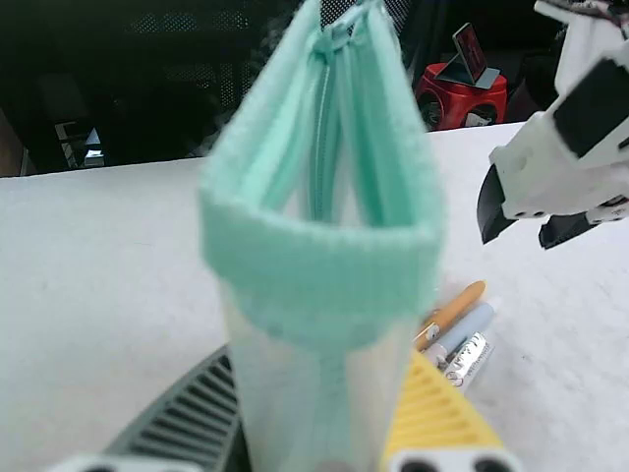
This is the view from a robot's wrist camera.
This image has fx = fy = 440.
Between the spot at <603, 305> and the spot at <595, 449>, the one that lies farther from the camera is the spot at <603, 305>.
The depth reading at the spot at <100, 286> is 0.326 meters.
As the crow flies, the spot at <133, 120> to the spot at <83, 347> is 0.392 meters.
